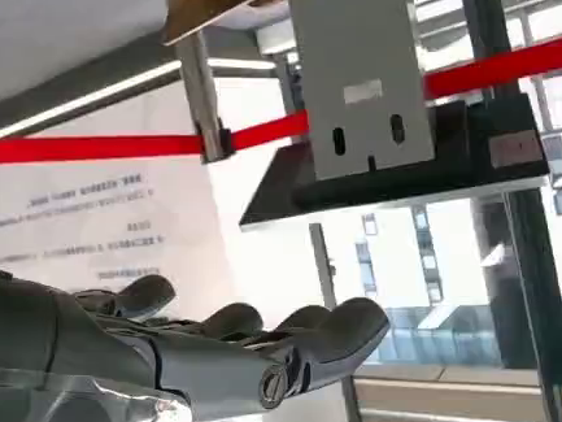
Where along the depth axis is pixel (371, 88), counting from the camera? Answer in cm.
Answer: 95.4
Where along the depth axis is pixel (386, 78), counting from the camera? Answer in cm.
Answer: 94.5
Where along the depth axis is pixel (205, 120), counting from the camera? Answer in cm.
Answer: 134.5
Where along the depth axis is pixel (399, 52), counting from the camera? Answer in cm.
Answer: 93.5
